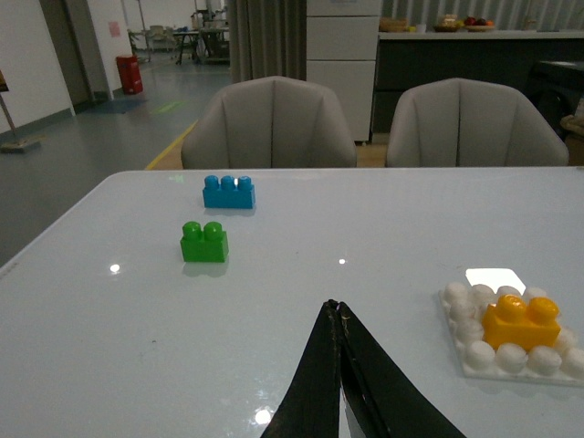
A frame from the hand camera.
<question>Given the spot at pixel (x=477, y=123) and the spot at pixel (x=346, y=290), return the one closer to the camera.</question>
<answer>spot at pixel (x=346, y=290)</answer>
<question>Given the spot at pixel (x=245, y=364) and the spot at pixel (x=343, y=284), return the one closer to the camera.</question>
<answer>spot at pixel (x=245, y=364)</answer>
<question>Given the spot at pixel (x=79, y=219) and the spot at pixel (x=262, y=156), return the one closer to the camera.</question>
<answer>spot at pixel (x=79, y=219)</answer>
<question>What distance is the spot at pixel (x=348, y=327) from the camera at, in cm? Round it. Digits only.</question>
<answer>9</answer>
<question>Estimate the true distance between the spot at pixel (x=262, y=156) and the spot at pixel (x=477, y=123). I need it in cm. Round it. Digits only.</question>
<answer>59</answer>
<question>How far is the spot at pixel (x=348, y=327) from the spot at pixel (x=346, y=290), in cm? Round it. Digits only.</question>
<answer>42</answer>
